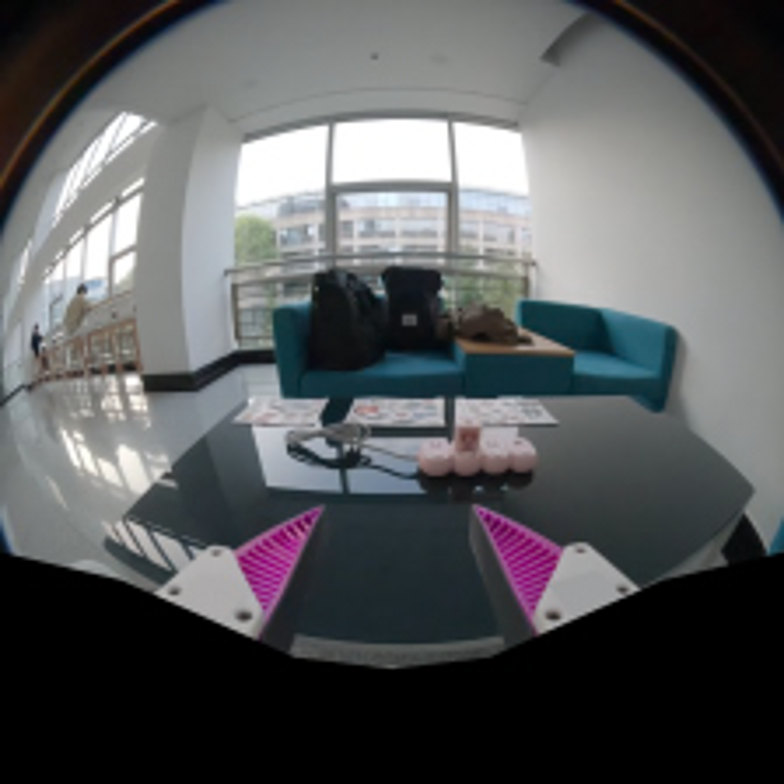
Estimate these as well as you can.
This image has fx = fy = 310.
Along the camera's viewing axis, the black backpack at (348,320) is 1.09 metres out.
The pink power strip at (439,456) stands 0.04 metres high.
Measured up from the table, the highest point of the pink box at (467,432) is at 0.08 metres.
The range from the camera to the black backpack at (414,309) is 1.44 metres.
